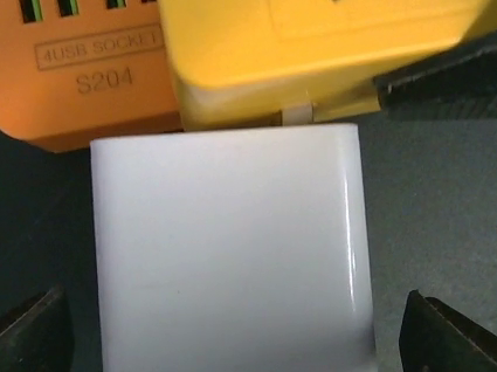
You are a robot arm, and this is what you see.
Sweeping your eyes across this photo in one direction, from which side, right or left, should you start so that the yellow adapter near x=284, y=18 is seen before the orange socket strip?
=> Right.
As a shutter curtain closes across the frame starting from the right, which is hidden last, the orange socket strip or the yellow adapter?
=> The orange socket strip.
